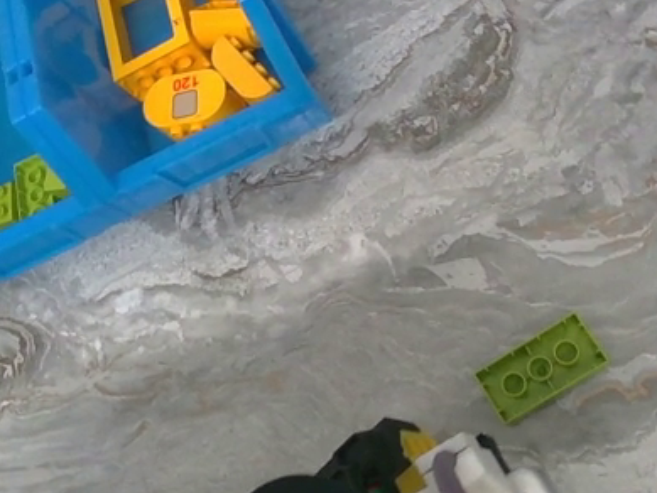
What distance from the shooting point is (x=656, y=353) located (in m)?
0.336

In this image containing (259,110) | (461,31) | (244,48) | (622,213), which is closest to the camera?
(622,213)

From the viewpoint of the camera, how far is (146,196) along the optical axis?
441 millimetres

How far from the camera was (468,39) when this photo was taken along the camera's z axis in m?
0.432

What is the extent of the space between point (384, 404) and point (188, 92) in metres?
0.245

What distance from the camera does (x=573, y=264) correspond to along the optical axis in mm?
365

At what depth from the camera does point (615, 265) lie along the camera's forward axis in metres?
0.357

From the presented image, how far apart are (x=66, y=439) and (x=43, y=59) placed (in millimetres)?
249

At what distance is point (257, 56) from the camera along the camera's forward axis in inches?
18.41

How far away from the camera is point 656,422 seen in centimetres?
32.7

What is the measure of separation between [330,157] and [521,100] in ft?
0.420

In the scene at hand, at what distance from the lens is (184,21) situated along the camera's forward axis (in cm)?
47.9

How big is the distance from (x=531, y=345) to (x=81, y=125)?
307 millimetres

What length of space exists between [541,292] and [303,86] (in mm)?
183

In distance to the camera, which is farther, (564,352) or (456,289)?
(456,289)

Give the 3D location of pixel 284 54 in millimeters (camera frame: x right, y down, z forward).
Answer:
(-24, -108, 380)

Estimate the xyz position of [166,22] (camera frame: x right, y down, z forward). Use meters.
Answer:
(-0.122, -0.169, 0.516)

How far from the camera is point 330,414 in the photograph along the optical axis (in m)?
0.393

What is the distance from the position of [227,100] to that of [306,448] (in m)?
0.232

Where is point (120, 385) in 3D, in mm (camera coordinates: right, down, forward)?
(-140, 95, 453)

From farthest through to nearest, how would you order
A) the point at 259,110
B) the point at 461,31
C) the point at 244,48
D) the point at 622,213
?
the point at 244,48 → the point at 461,31 → the point at 259,110 → the point at 622,213

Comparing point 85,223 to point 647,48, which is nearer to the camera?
point 647,48

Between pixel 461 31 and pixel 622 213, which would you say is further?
pixel 461 31
